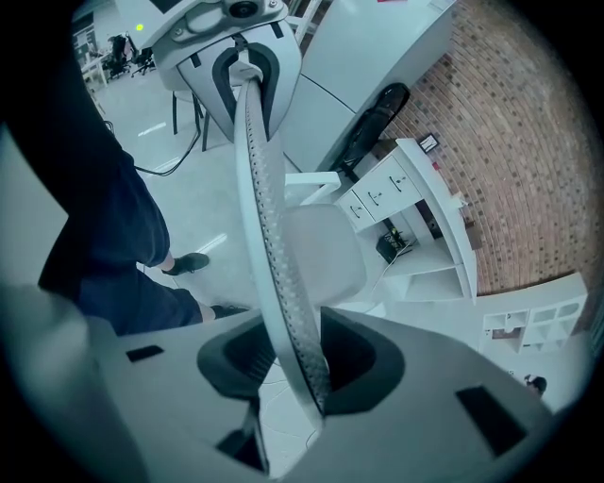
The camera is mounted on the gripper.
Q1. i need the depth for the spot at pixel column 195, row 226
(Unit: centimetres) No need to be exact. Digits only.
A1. 77

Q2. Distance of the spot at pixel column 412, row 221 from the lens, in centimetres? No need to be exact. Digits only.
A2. 111

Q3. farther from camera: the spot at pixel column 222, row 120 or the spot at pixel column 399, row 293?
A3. spot at pixel column 399, row 293

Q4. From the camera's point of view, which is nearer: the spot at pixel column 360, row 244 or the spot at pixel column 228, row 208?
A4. spot at pixel column 228, row 208

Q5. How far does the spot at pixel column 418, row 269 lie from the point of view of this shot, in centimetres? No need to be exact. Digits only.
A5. 90

